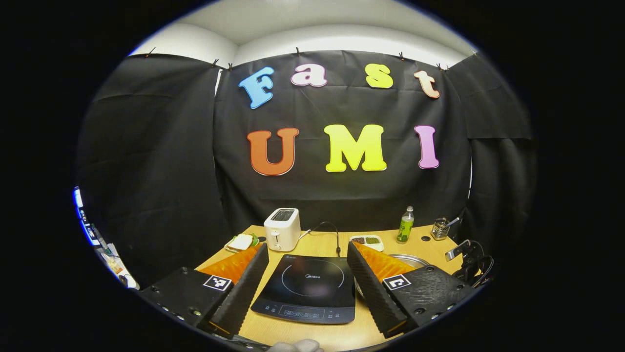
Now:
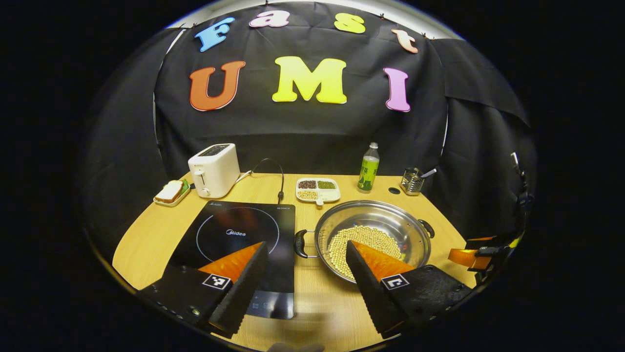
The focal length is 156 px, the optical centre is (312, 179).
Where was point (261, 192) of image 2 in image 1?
[321, 247]
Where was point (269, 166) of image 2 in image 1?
[327, 228]
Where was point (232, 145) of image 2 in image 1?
[296, 210]
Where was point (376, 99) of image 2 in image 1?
[410, 161]
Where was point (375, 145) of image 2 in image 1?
[410, 209]
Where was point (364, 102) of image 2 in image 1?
[400, 166]
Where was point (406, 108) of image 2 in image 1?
[435, 164]
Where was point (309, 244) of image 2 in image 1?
hidden
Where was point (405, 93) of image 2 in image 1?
[433, 149]
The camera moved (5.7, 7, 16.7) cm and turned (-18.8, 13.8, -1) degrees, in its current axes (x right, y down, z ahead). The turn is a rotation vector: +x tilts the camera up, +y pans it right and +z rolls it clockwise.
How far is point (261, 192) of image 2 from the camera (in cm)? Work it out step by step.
Same point in image 1: (321, 247)
Lens distortion: too large to triangulate
Depth by eye ~ 51.4 cm
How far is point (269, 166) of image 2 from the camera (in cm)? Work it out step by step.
Same point in image 1: (327, 228)
Lens distortion: too large to triangulate
Depth by eye ~ 71.0 cm
